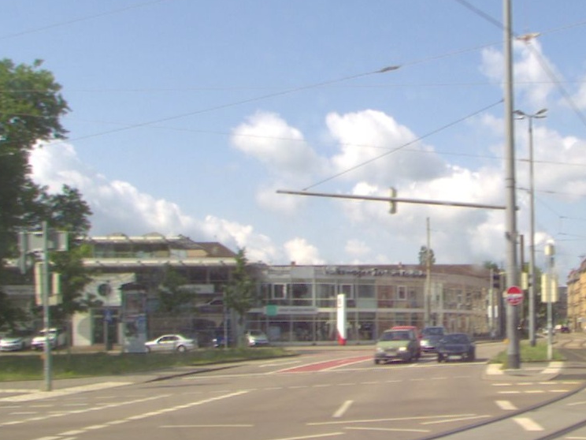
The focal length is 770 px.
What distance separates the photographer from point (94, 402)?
17.2 metres

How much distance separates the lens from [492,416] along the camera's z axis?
484 inches

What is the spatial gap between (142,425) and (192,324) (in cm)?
7049

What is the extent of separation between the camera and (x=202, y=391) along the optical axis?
65.0ft

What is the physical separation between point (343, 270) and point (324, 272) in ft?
6.50

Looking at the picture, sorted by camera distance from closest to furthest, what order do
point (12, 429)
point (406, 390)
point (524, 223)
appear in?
point (12, 429)
point (406, 390)
point (524, 223)

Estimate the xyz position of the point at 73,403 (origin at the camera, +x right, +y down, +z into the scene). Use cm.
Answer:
(-466, 381, 1719)

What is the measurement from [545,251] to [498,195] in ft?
22.1

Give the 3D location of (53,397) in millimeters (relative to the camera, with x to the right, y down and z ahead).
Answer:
(-5686, 4147, 19357)

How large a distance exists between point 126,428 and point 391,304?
67543 mm

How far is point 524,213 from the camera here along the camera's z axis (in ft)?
156

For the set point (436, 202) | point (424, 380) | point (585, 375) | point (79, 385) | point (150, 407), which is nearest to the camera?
point (150, 407)

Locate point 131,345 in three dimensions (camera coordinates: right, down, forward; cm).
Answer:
(-943, 726, 4753)

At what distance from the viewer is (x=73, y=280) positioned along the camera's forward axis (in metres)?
33.4

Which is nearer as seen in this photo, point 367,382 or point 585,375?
point 367,382

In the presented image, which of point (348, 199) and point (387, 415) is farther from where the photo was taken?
point (348, 199)

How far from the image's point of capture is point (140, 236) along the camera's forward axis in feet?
268

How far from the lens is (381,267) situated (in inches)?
3058

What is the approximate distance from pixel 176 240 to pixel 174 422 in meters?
69.0

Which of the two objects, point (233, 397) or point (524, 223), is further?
point (524, 223)

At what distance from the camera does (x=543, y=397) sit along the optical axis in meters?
15.8

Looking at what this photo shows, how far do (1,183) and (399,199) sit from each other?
25.2m

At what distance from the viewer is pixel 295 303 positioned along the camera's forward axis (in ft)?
249
